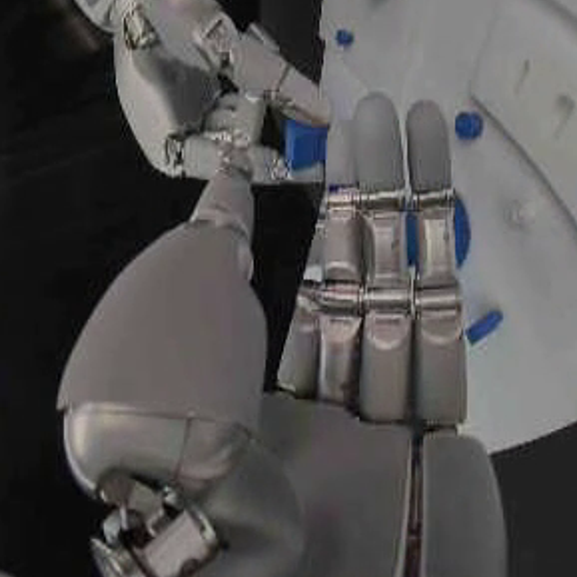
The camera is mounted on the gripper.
Prompt: How much distance separates the camera from the spot at pixel (508, 174)?
1. 12.1 centimetres
2. 5.8 centimetres
Response: 1

Prompt: Looking at this photo, what's the depth of the spot at pixel (476, 200)?
1. 22.2 centimetres
2. 15.0 centimetres
Response: 2

Prompt: dist the spot at pixel (84, 178) to the spot at pixel (450, 46)?
1. 201.1 centimetres
2. 59.2 centimetres
3. 370.6 centimetres
4. 109.2 centimetres
Response: 4

Prompt: Please tell me the depth of the spot at pixel (84, 178) as seen from the camera.
1. 142.6 centimetres
2. 78.0 centimetres
Response: 2

Prompt: Find the distance between the spot at pixel (476, 200) and the spot at pixel (490, 152).
1. 5.6 centimetres
2. 1.5 centimetres
3. 2.9 centimetres
Response: 3

Prompt: what depth is the spot at pixel (450, 46) at
1. 6.1 centimetres
2. 8.8 centimetres
3. 12.9 centimetres
Response: 3

Prompt: Along the viewing direction, how far away is the spot at pixel (70, 108)?
1. 92.4 centimetres
2. 192.4 centimetres
Response: 1

